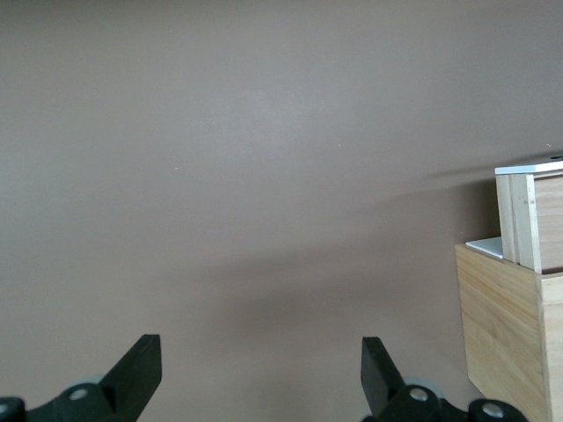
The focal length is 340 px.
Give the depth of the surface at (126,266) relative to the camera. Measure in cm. ~59.0 cm
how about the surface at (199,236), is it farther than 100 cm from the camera no
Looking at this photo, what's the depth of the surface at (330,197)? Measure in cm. ~57.8 cm
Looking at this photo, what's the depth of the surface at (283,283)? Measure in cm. ~59.5 cm
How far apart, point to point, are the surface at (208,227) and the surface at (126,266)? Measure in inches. ~6.4 in
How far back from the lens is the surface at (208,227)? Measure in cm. ~58.3 cm
